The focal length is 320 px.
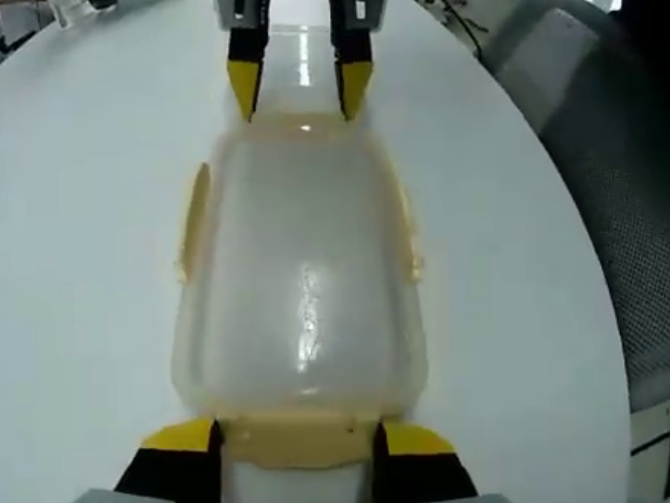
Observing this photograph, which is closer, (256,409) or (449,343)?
(256,409)

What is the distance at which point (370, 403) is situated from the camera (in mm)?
122

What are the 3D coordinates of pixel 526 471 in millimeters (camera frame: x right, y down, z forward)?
(101, 107, 113)

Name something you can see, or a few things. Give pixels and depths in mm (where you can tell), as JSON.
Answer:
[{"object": "white table", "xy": [15, 293]}, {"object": "yellow latch", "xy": [302, 438], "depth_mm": 108}, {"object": "clear food container", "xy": [302, 278]}, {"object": "grey mesh chair", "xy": [663, 201]}]

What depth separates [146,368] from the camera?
126mm

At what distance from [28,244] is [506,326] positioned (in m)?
0.315

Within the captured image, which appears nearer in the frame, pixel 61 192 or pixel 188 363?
pixel 188 363

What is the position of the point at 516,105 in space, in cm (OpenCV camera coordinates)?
(22.5, -17.8, 31.9)

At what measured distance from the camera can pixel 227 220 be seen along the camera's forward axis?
0.162 metres

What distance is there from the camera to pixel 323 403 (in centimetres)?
11.9

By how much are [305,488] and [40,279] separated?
0.650 ft

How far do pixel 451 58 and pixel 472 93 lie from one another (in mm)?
86

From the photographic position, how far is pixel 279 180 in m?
0.180

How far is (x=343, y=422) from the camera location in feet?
0.369

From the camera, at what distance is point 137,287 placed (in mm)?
147

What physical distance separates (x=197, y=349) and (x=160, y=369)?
0.024 m

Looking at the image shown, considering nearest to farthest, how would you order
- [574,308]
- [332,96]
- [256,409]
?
1. [256,409]
2. [574,308]
3. [332,96]

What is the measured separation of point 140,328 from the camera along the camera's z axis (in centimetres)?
13.6
